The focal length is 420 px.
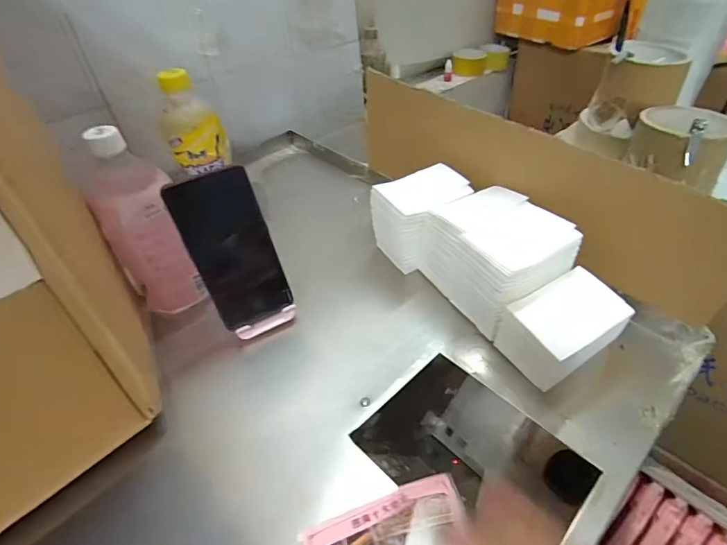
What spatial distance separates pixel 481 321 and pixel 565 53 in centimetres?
92.8

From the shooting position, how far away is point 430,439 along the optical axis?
52.5cm

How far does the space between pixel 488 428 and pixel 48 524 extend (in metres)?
0.432

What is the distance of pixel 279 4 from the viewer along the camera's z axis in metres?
0.692

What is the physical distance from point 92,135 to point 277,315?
0.240 meters

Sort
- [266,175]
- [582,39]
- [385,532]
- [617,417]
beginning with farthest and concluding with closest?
[582,39] > [266,175] > [617,417] > [385,532]

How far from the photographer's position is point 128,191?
1.385 feet

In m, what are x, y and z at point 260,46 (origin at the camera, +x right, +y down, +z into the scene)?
(-0.164, -0.368, 0.702)

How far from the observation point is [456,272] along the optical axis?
1.454 ft

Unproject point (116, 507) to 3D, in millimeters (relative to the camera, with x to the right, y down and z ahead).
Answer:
(-221, 213, 401)

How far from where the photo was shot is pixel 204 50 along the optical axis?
649 mm

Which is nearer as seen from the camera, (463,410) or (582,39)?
(463,410)

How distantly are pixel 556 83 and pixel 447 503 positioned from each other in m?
1.126

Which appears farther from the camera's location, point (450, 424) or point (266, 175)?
point (266, 175)

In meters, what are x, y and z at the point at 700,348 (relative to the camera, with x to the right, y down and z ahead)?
(0.330, 0.074, 0.386)

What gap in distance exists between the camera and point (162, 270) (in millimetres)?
464

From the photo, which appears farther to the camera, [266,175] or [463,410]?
[266,175]

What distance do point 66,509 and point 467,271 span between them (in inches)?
16.03

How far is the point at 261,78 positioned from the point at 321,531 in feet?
2.204

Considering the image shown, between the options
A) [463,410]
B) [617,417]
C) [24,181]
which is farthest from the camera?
[463,410]

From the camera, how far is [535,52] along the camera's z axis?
108.1 centimetres

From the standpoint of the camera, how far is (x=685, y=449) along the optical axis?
592 millimetres

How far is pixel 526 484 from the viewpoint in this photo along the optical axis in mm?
469
